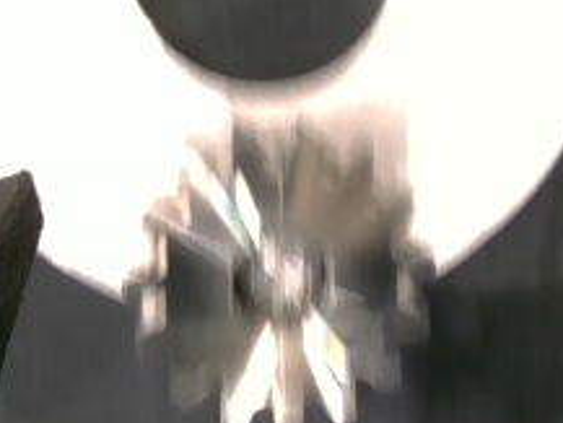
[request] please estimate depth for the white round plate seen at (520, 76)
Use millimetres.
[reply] 166 millimeters
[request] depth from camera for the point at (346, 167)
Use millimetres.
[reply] 117 millimeters
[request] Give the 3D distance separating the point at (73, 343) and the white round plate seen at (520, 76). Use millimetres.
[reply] 105 millimeters
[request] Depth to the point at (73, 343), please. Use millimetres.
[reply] 173 millimeters
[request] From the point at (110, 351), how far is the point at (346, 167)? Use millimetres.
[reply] 80 millimeters
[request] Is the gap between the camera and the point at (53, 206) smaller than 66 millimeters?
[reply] no
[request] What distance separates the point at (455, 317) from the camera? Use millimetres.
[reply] 180 millimeters
